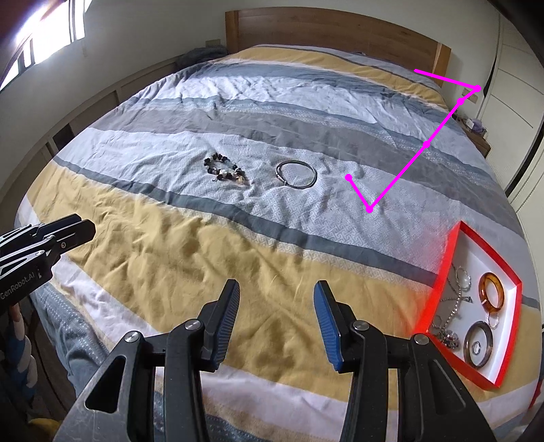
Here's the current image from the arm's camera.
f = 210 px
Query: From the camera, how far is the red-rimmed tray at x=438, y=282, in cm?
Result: 21 cm
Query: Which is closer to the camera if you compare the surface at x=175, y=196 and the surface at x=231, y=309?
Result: the surface at x=231, y=309
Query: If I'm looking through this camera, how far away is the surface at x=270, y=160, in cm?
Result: 36 cm
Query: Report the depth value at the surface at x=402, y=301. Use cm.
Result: 21 cm
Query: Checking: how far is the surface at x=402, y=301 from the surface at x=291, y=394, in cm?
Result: 17 cm
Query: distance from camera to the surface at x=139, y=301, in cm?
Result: 21 cm
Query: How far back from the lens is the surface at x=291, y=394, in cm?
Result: 16 cm
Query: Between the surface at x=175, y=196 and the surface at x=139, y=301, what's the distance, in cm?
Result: 17 cm
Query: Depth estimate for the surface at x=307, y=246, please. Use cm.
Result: 26 cm
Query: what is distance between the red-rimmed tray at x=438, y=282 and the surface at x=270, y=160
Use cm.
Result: 33 cm
